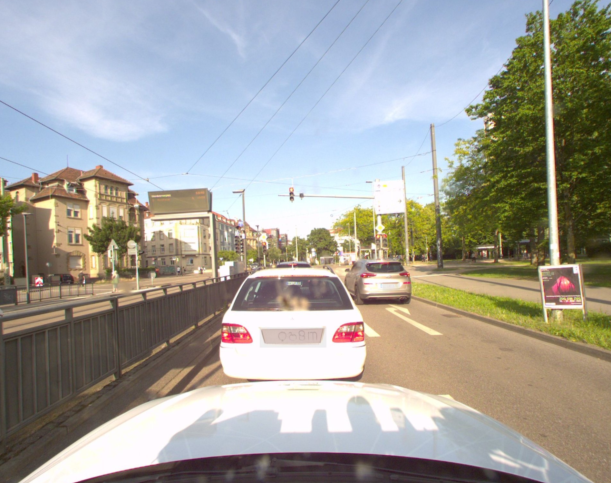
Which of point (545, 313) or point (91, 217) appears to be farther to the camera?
point (91, 217)

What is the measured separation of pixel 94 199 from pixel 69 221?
4.69 m

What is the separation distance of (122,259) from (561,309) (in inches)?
1843

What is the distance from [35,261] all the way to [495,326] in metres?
57.4

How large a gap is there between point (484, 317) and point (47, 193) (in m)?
54.5

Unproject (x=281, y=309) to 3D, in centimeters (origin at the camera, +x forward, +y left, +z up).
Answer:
(337, 27, -74)

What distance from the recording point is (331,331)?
3.35 meters

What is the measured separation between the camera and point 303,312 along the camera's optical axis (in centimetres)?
339

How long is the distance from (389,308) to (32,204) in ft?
182

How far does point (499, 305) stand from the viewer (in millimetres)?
8802

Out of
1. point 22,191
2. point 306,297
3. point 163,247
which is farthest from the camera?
point 163,247

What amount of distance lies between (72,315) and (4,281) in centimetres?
3912

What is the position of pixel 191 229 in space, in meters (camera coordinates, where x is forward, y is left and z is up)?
(74.58, 27.62, 2.69)

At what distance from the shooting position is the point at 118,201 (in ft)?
164

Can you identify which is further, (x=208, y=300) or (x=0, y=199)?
(x=0, y=199)

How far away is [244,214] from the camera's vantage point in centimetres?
1411

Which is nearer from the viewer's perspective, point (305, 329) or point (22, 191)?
point (305, 329)

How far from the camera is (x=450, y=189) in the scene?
23.4 m

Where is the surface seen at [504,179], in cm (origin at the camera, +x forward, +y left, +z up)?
(1524, -927, 280)

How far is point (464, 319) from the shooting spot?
823 centimetres

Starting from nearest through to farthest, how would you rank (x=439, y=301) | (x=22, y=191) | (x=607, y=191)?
(x=439, y=301) → (x=607, y=191) → (x=22, y=191)

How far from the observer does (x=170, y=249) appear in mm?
74636

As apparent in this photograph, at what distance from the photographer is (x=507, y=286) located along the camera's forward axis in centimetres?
1296
